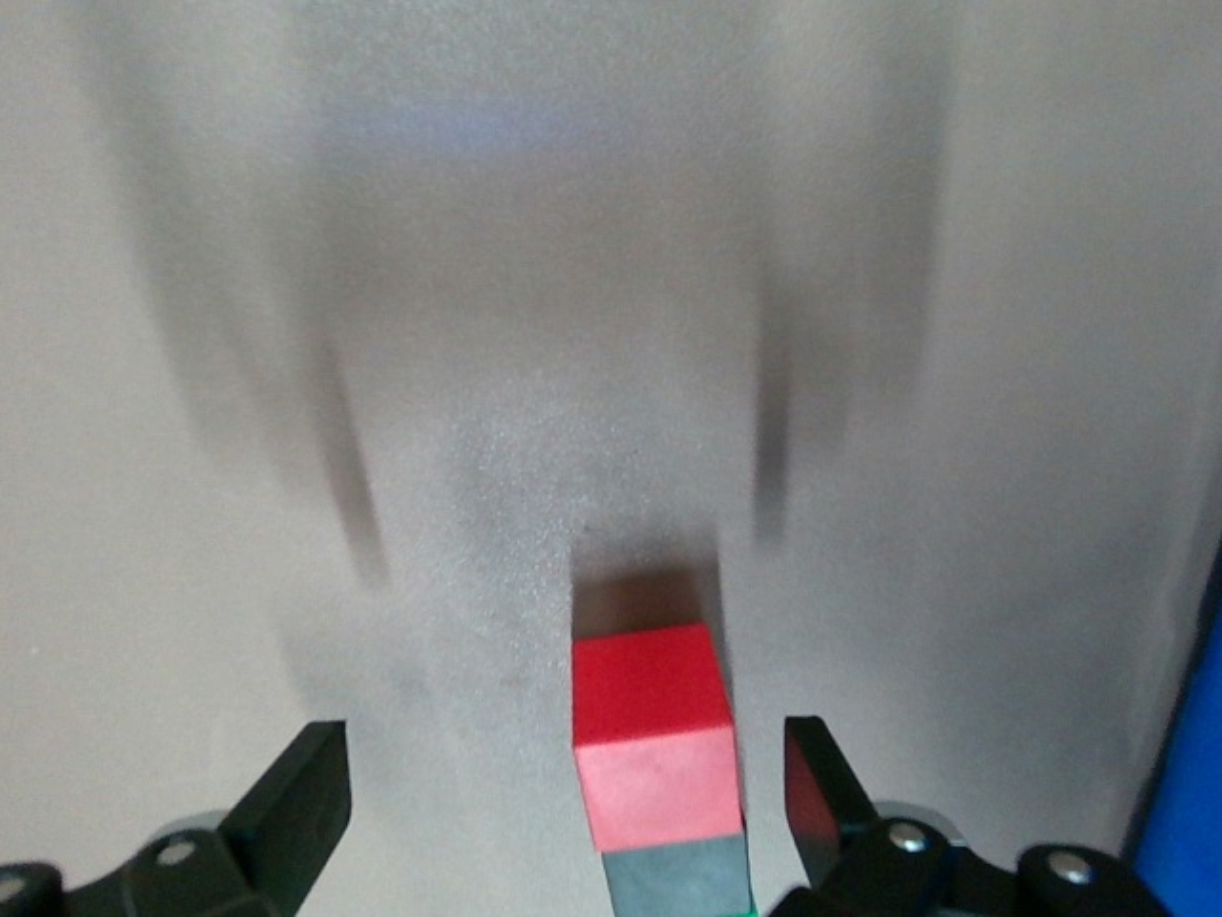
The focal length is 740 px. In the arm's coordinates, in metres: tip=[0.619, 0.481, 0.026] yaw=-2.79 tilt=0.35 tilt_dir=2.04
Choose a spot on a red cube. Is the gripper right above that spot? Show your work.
Red cube: at (653, 734)
Going straight down, the gripper lands at: (566, 725)
Gap right in the image ≈ 0.018 m
Gap up in the image ≈ 0.004 m
Image right, in the arm's axes = (cos(yaw), sin(yaw)) = (cos(-2.79), sin(-2.79)) = (-0.939, -0.344)
Image up, in the arm's axes = (-sin(yaw), cos(yaw)) = (0.344, -0.939)
Move = gap right × image right + gap up × image up = 0.018 × (-0.939, -0.344) + 0.004 × (0.344, -0.939) = (-0.016, -0.010) m
Target = tip + move = (0.619, 0.481) + (-0.016, -0.010) = (0.603, 0.471) m
Distance to move = √((-0.016)² + (-0.010)²) = 0.019 m
Lined up (within 0.02 m)? 0.019 < 0.02, so yes
